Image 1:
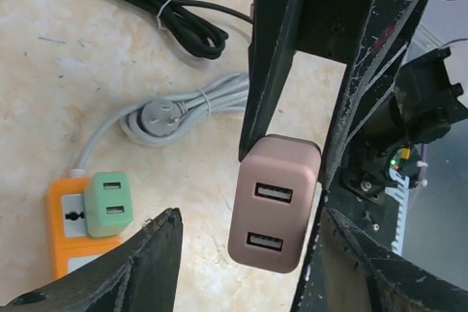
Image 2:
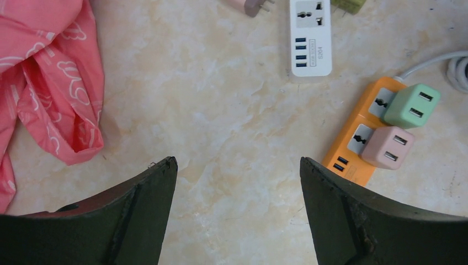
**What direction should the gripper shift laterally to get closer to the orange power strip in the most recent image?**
right

